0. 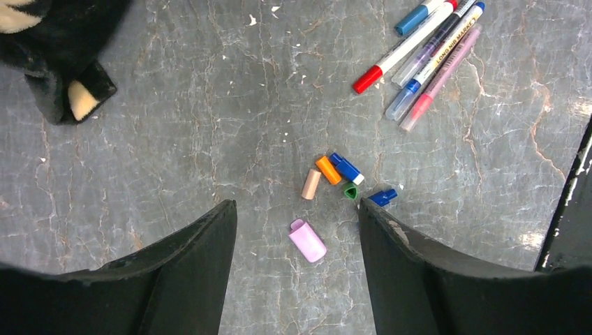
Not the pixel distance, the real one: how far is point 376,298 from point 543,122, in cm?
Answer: 29.7 centimetres
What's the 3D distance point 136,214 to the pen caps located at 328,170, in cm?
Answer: 21.8 centimetres
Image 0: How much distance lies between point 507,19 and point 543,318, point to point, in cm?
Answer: 34.0 centimetres
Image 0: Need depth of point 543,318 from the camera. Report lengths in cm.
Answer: 4.1 centimetres
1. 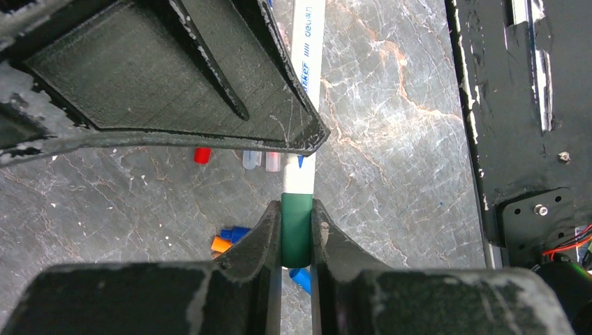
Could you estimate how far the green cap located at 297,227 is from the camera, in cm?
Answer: 12.0 centimetres
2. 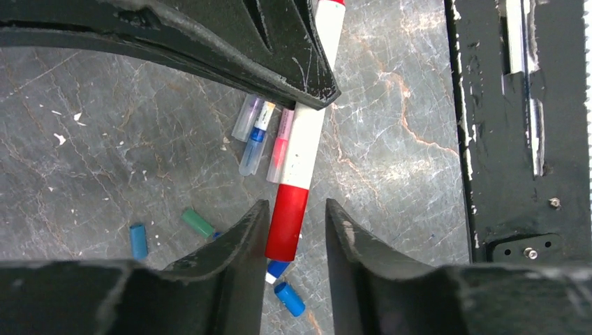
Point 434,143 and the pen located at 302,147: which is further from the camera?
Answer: point 434,143
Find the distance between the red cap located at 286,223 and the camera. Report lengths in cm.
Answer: 11.0 centimetres
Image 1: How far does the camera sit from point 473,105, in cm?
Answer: 26.5 centimetres
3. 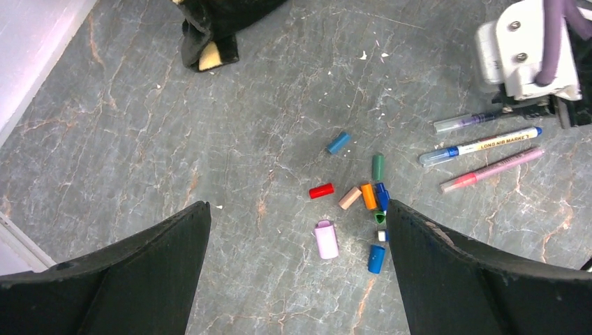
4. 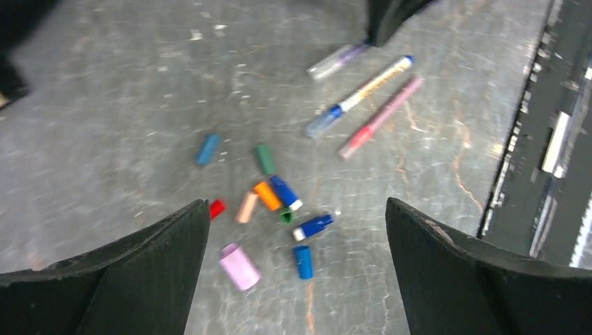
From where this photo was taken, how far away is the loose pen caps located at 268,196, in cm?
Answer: 29.9 centimetres
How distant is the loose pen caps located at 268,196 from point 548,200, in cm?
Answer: 31.7 centimetres
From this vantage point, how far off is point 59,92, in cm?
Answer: 28.2 centimetres
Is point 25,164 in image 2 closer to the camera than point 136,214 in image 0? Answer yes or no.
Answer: yes
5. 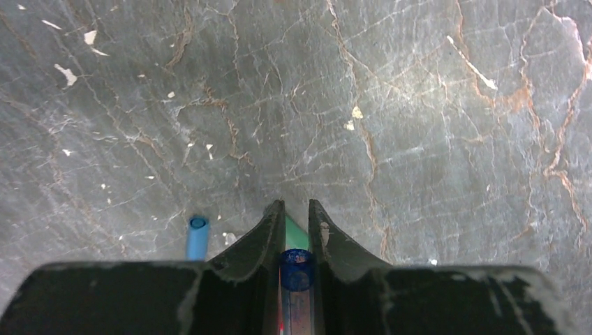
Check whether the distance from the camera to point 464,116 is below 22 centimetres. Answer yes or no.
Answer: yes
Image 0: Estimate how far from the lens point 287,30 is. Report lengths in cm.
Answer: 30.0 centimetres
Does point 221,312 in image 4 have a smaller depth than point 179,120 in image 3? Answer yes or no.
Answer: yes
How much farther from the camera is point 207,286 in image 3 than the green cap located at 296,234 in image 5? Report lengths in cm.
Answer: 22.8 centimetres
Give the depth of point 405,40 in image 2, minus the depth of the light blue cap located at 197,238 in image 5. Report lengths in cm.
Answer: 7.9 centimetres
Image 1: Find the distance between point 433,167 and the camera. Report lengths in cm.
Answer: 27.8 centimetres
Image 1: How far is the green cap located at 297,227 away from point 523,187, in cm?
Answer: 27.2 centimetres
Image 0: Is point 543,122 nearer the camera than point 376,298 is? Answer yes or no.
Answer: no
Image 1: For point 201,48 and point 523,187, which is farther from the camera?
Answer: point 523,187
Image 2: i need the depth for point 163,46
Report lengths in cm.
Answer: 8.8 centimetres
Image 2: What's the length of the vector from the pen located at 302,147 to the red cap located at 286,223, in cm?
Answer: 3.3 centimetres
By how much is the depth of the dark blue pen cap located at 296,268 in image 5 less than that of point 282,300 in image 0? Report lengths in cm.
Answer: 23.5 centimetres
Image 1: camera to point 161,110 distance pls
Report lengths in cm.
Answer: 8.3 centimetres
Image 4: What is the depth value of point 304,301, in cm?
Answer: 31.8 centimetres
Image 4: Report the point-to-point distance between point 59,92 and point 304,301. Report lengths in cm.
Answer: 31.7 centimetres
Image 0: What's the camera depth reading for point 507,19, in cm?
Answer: 28.8 centimetres
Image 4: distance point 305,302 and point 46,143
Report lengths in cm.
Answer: 29.8 centimetres
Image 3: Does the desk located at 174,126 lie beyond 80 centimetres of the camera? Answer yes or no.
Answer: no
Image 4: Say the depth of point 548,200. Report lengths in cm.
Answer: 34.1 centimetres
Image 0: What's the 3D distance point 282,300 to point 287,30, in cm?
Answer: 28.9 centimetres
